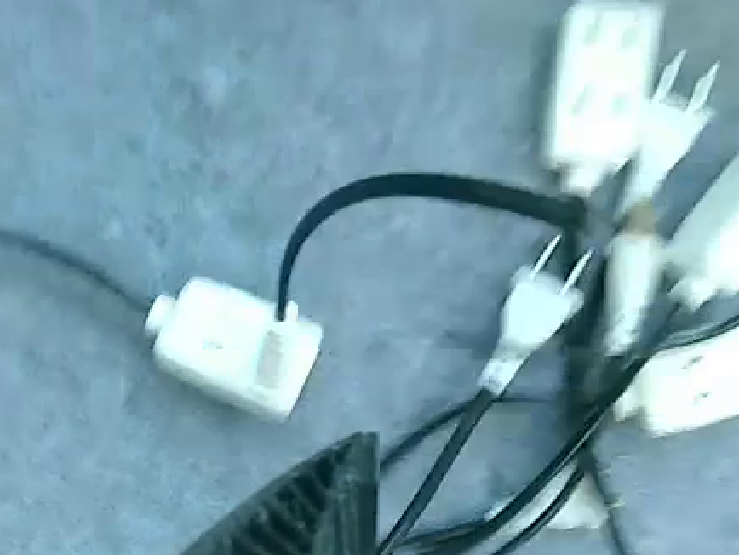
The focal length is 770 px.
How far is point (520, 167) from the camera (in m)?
0.263
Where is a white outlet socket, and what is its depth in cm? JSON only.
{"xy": [698, 385], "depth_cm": 25.0}
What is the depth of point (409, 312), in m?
0.269
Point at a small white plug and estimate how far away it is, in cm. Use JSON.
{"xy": [608, 50], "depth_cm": 24.0}
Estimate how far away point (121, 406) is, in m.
0.273
